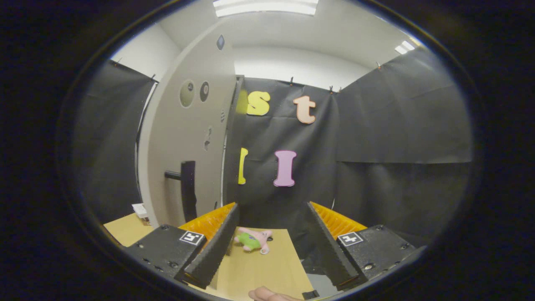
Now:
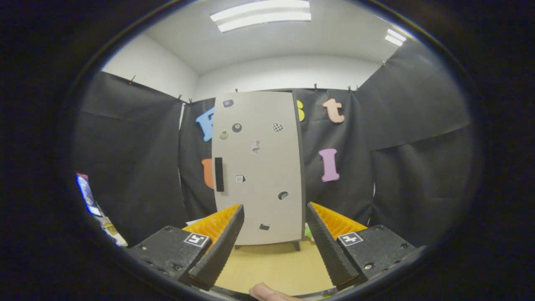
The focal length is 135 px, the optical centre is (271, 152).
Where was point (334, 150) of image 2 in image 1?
[294, 153]
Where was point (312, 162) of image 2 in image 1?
[266, 163]
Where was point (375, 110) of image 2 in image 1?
[354, 116]
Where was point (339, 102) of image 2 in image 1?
[313, 101]
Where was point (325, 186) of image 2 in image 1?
[274, 191]
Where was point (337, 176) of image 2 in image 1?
[291, 182]
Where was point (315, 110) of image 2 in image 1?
[283, 105]
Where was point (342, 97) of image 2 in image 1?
[320, 96]
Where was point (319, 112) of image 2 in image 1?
[288, 109]
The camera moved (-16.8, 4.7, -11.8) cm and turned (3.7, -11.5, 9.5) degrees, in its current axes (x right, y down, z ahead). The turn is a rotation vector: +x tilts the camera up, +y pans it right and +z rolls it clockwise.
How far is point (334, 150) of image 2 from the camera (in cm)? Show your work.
Same point in image 1: (294, 153)
Lens distortion: too large to triangulate
Depth ≈ 103.5 cm
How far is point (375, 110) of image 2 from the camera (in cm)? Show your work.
Same point in image 1: (354, 116)
Lens distortion: too large to triangulate
Depth ≈ 77.8 cm
